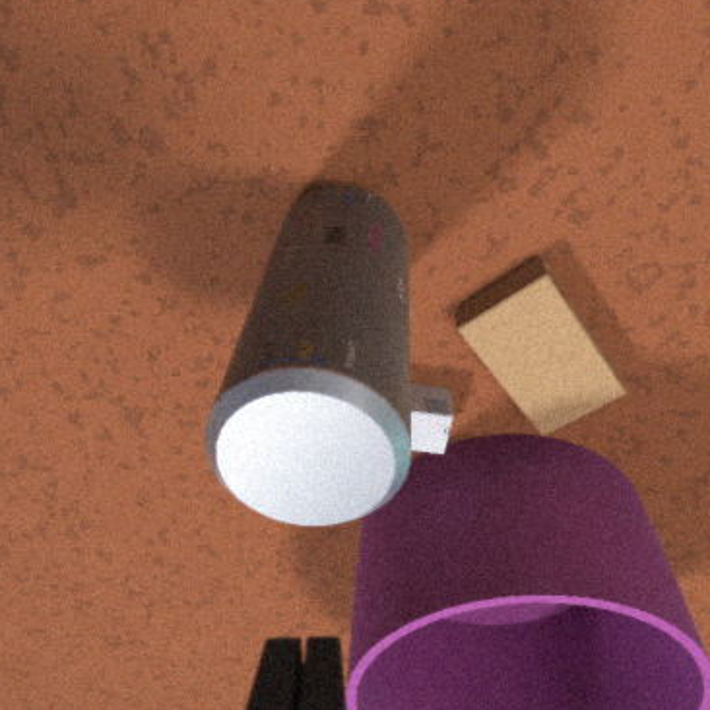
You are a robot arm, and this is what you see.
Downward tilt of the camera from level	57°
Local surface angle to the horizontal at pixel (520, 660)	88°
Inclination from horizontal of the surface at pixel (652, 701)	90°
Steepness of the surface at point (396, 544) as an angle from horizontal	89°
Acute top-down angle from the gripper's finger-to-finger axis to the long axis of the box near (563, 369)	53°
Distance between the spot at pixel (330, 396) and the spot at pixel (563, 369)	16.1 centimeters
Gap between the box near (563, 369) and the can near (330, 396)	2.9 centimeters
